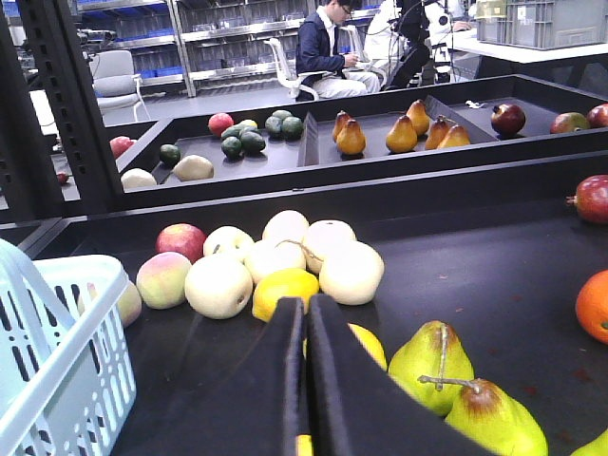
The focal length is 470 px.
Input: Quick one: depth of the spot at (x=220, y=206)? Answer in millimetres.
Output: Its depth is about 809 millimetres.
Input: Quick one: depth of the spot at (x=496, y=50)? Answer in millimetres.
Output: Its depth is about 2262 millimetres.
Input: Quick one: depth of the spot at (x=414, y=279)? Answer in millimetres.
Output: Its depth is about 642 millimetres.
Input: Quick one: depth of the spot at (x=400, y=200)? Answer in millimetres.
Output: Its depth is about 819 millimetres.
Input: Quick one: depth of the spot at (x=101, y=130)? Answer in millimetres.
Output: Its depth is about 843 millimetres.
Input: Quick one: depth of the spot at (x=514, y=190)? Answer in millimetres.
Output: Its depth is about 816 millimetres.
